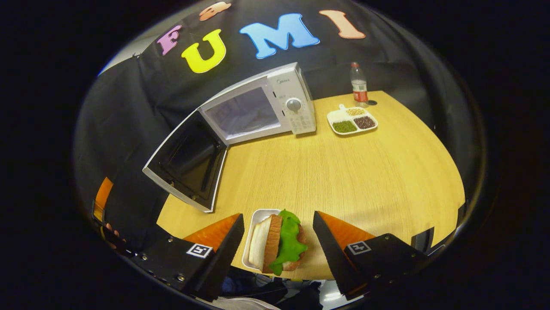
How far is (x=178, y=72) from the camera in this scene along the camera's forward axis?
1.832 feet

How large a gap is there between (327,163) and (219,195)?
0.334 metres

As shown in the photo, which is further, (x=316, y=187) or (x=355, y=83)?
(x=355, y=83)

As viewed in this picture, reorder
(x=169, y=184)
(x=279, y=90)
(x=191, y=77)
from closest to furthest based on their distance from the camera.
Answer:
(x=169, y=184) → (x=279, y=90) → (x=191, y=77)

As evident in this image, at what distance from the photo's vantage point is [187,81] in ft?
2.031

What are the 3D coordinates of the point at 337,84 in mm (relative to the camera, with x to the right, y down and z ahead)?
(316, -433, 575)

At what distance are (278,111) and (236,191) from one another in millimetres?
312

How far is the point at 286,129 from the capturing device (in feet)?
1.568

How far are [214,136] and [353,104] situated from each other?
61.4 cm

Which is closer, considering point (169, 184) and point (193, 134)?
point (169, 184)

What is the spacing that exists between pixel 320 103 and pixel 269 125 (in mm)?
314

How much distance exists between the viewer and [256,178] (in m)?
0.388

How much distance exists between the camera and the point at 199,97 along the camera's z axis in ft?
2.339

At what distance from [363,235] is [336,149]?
12.38 inches

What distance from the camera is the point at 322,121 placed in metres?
0.487

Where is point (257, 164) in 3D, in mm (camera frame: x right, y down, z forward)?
(-60, 24, 430)

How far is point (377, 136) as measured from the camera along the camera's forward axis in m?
0.332

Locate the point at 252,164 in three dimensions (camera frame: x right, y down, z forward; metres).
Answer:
(-0.079, 0.025, 0.440)

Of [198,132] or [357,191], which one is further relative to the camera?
[198,132]

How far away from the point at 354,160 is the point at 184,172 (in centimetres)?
44.2

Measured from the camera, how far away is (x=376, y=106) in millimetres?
436

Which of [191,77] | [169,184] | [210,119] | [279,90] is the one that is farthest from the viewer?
[191,77]

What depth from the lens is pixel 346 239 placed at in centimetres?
8.0
